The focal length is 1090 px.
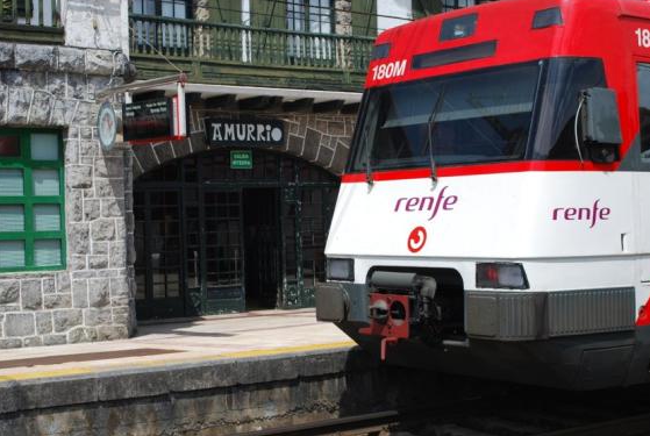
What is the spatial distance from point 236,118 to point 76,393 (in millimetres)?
8364

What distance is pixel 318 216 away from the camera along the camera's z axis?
18.4m

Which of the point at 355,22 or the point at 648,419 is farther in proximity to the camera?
the point at 355,22

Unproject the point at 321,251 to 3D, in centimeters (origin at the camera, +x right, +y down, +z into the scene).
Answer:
(-6, 57, 1850)

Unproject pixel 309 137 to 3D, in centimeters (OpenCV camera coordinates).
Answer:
(-25, -131, 1782)

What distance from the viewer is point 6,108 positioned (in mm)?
12881

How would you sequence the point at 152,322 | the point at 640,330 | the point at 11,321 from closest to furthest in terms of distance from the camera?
the point at 640,330
the point at 11,321
the point at 152,322

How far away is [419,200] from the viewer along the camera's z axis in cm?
861

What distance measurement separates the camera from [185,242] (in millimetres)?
16974

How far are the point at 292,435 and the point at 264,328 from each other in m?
5.41

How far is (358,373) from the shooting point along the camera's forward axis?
1097 centimetres

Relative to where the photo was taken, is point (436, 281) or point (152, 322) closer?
point (436, 281)

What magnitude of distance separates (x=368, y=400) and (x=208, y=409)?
182cm

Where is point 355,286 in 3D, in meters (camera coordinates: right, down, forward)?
(0.25, 0.56, 8.97)

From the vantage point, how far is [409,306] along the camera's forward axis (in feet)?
27.7

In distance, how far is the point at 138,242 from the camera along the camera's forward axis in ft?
54.2

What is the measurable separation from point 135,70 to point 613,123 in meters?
7.69

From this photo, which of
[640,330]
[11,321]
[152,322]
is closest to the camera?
[640,330]

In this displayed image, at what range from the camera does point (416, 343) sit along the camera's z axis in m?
8.83

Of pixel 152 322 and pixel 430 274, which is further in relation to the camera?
pixel 152 322

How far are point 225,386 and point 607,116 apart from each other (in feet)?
14.3

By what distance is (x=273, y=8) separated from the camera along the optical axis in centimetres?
1770

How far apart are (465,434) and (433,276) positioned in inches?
69.8
